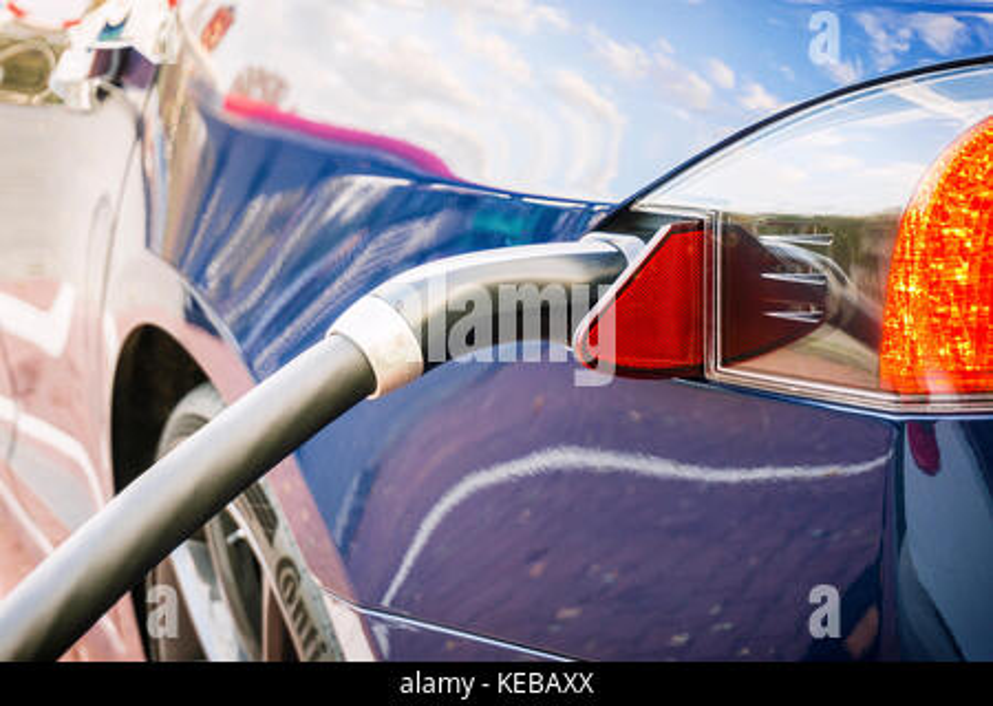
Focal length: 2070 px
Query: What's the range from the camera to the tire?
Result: Approximately 2.35 metres.
